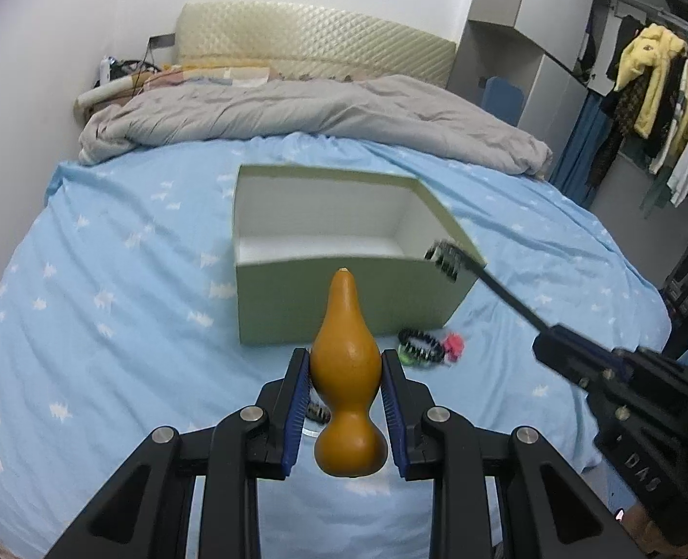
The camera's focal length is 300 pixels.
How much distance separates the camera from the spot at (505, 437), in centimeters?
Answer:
The spot at (505, 437) sits about 7.0cm away.
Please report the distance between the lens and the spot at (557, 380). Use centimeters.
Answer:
Its depth is about 31.4cm.
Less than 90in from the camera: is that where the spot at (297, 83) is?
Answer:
Yes.
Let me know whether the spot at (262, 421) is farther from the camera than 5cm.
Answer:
Yes.
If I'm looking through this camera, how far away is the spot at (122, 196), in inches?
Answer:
Around 16.2in.
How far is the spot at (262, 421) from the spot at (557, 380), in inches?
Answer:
~15.9in
